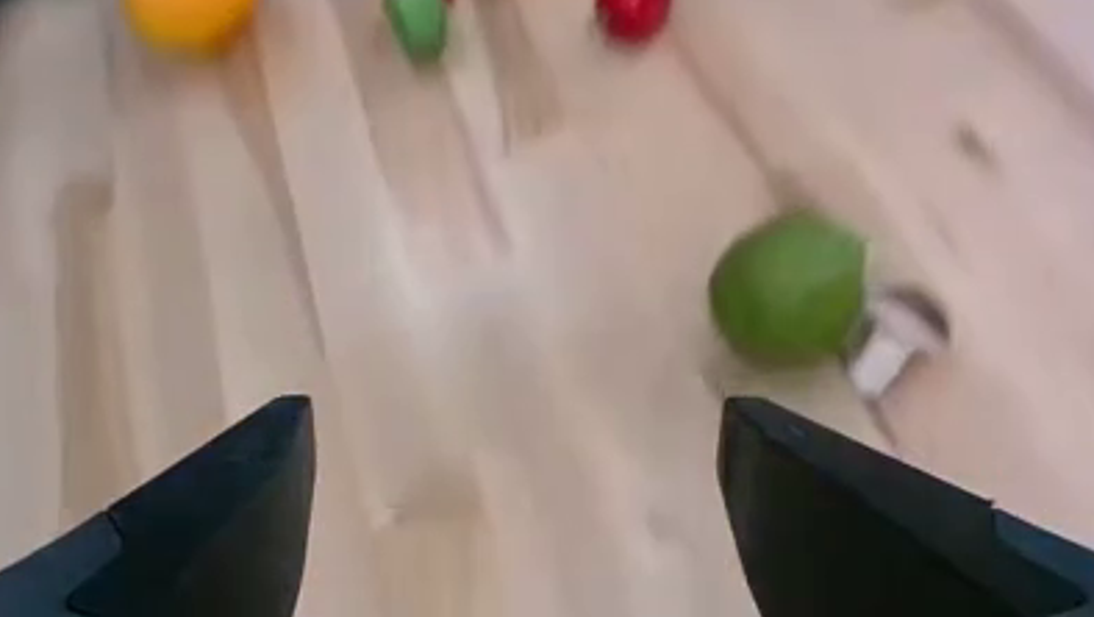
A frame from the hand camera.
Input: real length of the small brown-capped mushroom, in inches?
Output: Roughly 1.3 inches.
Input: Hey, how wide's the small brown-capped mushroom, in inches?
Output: Roughly 0.9 inches.
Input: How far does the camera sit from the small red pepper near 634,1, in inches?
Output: Roughly 15.3 inches.
